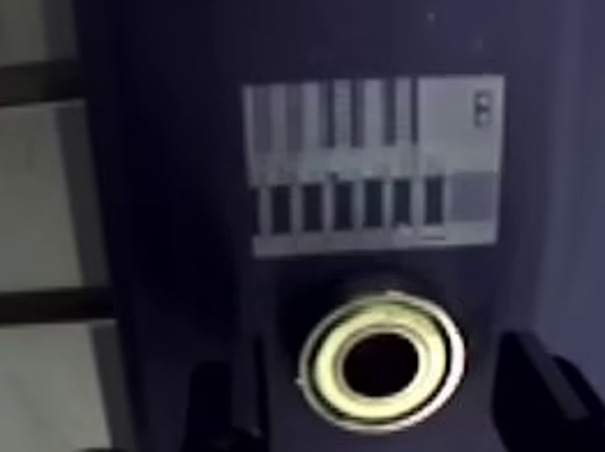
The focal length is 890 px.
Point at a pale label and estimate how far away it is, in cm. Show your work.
Pixel: (375, 162)
Opposite edges: (247, 171), (501, 157)
Size in the image = √((501 − 247)² + (171 − 157)²) = 254 px
True size ≈ 5.0 cm
Distance = focal length × true size / size in the image = 890 × 5.0 / 254 = 17.5 cm
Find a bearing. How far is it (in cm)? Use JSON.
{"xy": [382, 356], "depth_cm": 18.0}
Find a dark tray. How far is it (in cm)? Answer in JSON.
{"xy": [596, 114], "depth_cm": 16.3}
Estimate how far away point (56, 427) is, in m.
0.206
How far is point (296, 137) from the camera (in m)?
0.165
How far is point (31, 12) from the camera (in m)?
0.159
